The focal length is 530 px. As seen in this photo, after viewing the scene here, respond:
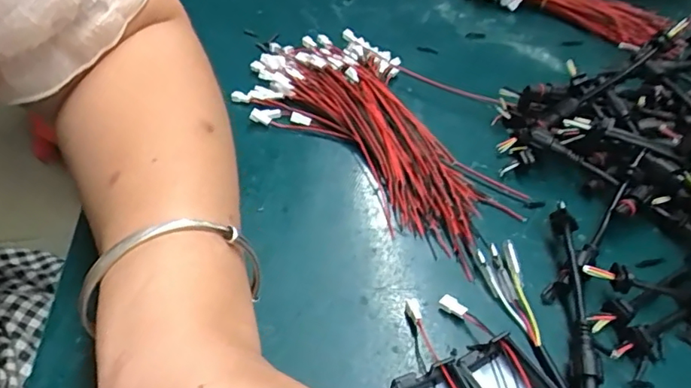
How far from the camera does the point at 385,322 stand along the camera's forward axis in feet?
0.826

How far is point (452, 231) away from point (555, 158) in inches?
3.26

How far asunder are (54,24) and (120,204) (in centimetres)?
8.1

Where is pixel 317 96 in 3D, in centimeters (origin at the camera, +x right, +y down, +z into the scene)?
(-1.9, -6.6, 36.1)

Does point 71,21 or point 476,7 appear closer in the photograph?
point 71,21

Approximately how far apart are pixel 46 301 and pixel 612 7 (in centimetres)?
46.8

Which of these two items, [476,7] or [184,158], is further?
[476,7]

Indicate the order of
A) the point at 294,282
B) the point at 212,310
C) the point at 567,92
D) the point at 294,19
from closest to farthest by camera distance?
1. the point at 212,310
2. the point at 294,282
3. the point at 567,92
4. the point at 294,19

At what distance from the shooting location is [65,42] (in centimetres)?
23.4

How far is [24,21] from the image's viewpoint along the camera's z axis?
20.6 cm

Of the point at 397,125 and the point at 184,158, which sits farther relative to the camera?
the point at 397,125

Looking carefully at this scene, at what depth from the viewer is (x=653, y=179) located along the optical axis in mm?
287

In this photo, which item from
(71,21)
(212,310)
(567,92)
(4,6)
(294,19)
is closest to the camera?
(212,310)

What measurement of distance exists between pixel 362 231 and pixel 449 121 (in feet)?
0.401

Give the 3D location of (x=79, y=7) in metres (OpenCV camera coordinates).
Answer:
(-0.113, -0.080, 0.228)

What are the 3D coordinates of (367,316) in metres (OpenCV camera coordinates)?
(0.011, 0.059, 0.254)

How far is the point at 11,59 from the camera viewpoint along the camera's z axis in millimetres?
225

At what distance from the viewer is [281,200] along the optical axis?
30.6cm

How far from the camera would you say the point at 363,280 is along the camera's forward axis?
0.883ft

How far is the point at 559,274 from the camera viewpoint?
0.862 feet

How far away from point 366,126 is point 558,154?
0.380ft

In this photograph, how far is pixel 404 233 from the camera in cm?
29.1

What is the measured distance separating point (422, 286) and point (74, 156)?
17.4 centimetres
